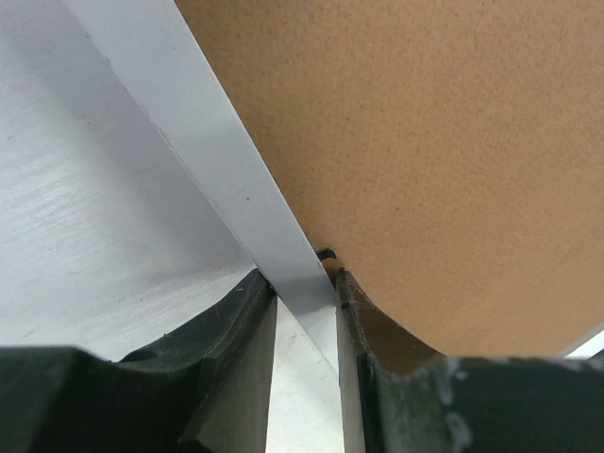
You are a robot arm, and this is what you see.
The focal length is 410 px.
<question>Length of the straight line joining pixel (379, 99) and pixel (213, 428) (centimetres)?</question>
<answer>In the real scene, pixel (379, 99) and pixel (213, 428) are separated by 9.8 cm, point to point.</answer>
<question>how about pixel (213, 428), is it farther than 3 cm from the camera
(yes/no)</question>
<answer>Yes</answer>
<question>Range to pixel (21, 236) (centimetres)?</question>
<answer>Pixel (21, 236) has a depth from the camera of 12.0 cm.</answer>
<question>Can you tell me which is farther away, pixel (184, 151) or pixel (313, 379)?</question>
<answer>Seen from the camera, of pixel (184, 151) and pixel (313, 379) the further one is pixel (313, 379).</answer>
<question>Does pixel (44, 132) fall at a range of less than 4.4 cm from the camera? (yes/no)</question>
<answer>No</answer>
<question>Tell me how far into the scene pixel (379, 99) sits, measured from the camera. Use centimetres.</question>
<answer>Relative to the camera, pixel (379, 99) sits at a depth of 12.2 cm.</answer>
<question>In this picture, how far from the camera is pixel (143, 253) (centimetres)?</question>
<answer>By my estimate, pixel (143, 253) is 13.8 cm from the camera.</answer>
